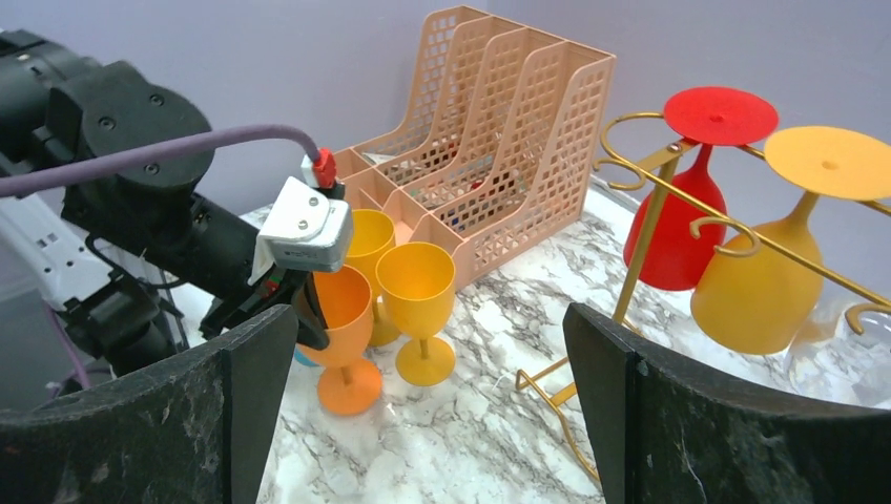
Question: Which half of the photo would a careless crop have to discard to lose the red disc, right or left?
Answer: right

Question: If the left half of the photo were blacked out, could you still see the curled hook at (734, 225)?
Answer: yes

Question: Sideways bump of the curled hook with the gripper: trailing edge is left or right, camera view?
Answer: left

